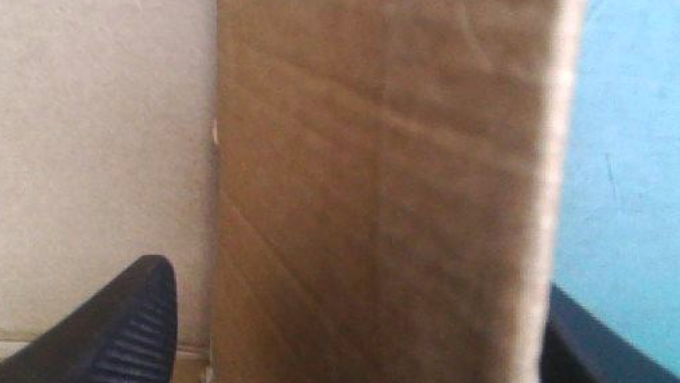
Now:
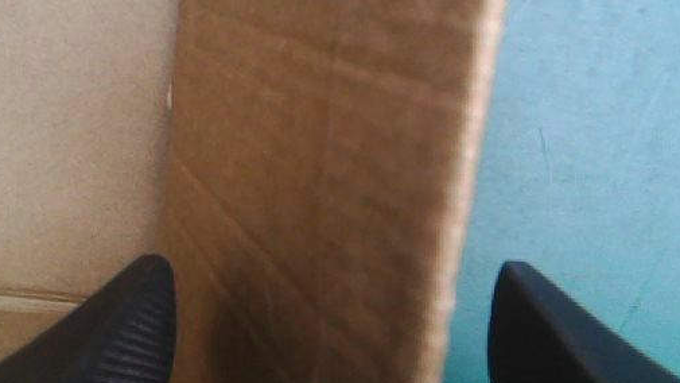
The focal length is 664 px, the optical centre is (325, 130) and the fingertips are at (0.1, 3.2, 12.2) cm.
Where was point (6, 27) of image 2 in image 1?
[33, 72]
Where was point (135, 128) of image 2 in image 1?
[174, 167]
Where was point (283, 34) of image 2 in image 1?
[324, 76]
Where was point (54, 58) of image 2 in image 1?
[85, 100]
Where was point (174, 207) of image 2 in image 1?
[228, 249]
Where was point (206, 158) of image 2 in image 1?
[257, 202]
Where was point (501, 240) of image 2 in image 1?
[566, 275]
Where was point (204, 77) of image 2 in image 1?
[247, 115]
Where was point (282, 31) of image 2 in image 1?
[322, 73]
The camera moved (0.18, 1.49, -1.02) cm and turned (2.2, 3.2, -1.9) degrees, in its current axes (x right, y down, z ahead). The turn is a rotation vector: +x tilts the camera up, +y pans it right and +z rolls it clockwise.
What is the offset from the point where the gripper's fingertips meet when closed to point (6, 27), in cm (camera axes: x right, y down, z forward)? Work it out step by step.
In image 1: (33, 72)
Lens distortion: small
Corrected for the turn = (33, 72) rotated by (-2.2, -3.2, 1.9) degrees = (-10, 86)
Parallax in y = 86 − 27 = 59 px
Pixels from centre = 86 − 130 = -44 px
Depth = (focal length × move down − pixels from centre × move ahead) ÷ parallax = (664 × 1.49 − (-44) × (-1.02)) ÷ 59 = (989.36 − 44.88) ÷ 59 = 944.48 ÷ 59 = 16.0 cm
Right of the camera = (x − centre x) × depth ÷ focal length = (6 − 325) × 16.0 ÷ 664 = -7.7 cm
Down from the camera = (y − centre y) × depth ÷ focal length = (27 − 130) × 16.0 ÷ 664 = -2.5 cm
Offset = (right, down, depth) − fingertips = (-7.7, -2.5, 16.0) − (0.1, 3.2, 12.2) = (-7.8, -5.7, 3.8) cm
If I closed now, would that point be between the fingertips? no
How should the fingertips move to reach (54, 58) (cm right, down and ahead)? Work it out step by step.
In image 1: (85, 100)
Lens distortion: small
Corrected for the turn = (85, 100) rotated by (-2.2, -3.2, 1.9) degrees = (43, 116)
Parallax in y = 116 − 58 = 58 px
Pixels from centre = 116 − 130 = -14 px
Depth = (focal length × move down − pixels from centre × move ahead) ÷ parallax = (664 × 1.49 − (-14) × (-1.02)) ÷ 58 = (989.36 − 14.28) ÷ 58 = 975.08 ÷ 58 = 16.8 cm
Right of the camera = (x − centre x) × depth ÷ focal length = (54 − 325) × 16.8 ÷ 664 = -6.9 cm
Down from the camera = (y − centre y) × depth ÷ focal length = (58 − 130) × 16.8 ÷ 664 = -1.8 cm
Offset = (right, down, depth) − fingertips = (-6.9, -1.8, 16.8) − (0.1, 3.2, 12.2) = (-7.0, -5.0, 4.6) cm
If I closed now, would that point be between the fingertips? no
